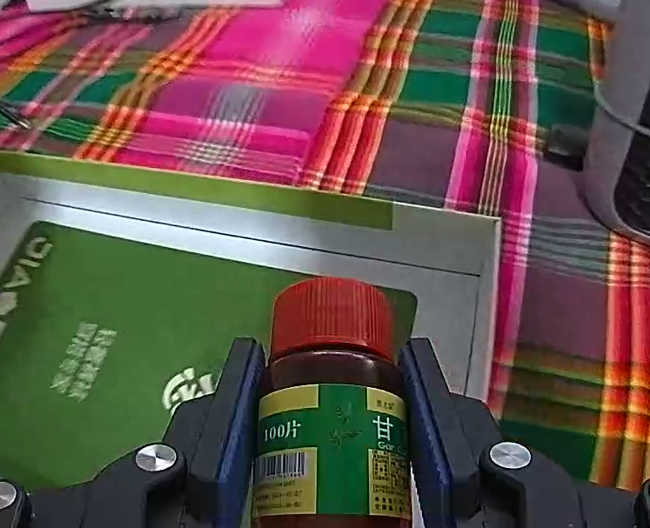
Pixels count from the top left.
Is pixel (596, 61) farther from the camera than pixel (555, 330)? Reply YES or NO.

YES

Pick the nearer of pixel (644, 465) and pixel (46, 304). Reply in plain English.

That would be pixel (644, 465).

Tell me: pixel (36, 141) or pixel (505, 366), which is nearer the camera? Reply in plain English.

Looks like pixel (505, 366).

